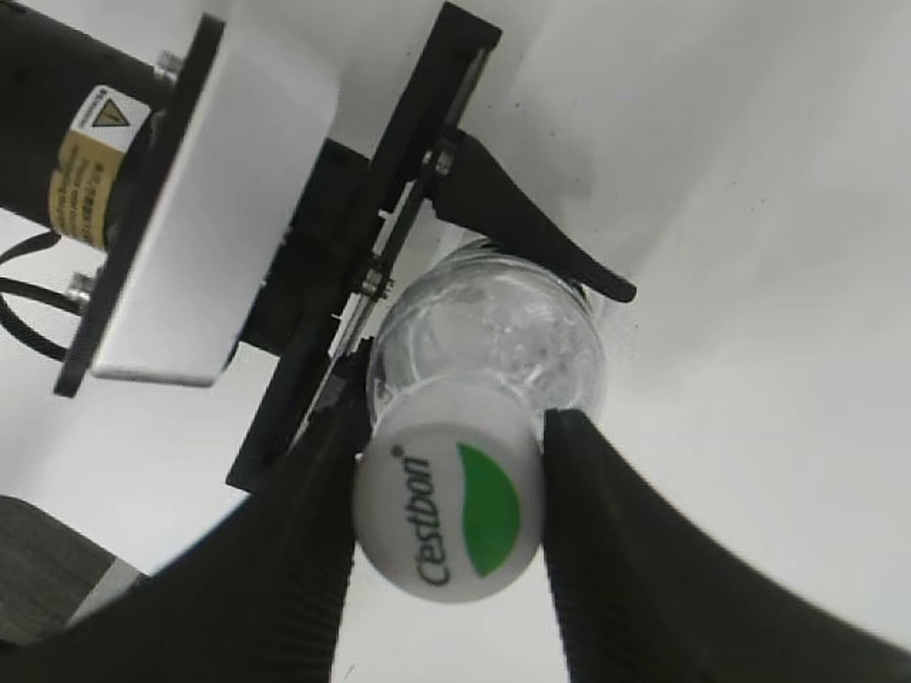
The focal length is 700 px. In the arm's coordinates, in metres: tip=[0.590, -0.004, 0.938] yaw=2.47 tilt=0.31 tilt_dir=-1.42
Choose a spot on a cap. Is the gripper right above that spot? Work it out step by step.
Cap: pixel (447, 500)
Spot straight below the gripper: (452, 461)
Offset right in the picture ≈ 0.004 m
Offset up in the picture ≈ 0.003 m
Picture right, in the arm's axes = (cos(yaw), sin(yaw)) = (cos(2.47), sin(2.47)) = (-0.783, 0.622)
Picture up, in the arm's axes = (-sin(yaw), cos(yaw)) = (-0.622, -0.783)
Move = offset right × picture right + offset up × picture up = 0.004 × (-0.783, 0.622) + 0.003 × (-0.622, -0.783) = (-0.005, 0.000) m
New position = tip + move = (0.590, -0.004) + (-0.005, 0.000) = (0.585, -0.004) m
Distance to move = √((-0.005)² + 0.000²) = 0.005 m
Lined up (within 0.02 m)? 0.005 < 0.02, so yes
